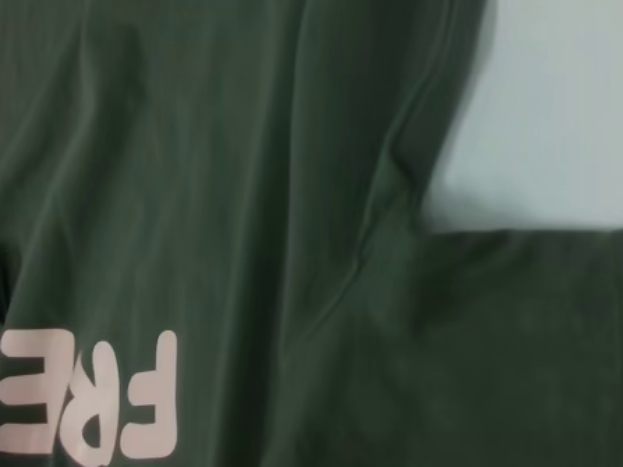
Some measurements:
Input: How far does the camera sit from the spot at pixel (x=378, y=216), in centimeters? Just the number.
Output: 25.2
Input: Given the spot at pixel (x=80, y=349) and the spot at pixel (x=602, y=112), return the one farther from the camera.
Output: spot at pixel (x=80, y=349)
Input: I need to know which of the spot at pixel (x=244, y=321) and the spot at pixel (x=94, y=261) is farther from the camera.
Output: spot at pixel (x=94, y=261)
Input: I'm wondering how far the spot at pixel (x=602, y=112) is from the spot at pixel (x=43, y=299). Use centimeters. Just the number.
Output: 25.2
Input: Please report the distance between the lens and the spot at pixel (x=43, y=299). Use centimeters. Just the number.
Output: 37.0
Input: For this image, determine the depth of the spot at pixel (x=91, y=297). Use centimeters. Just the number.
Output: 35.3
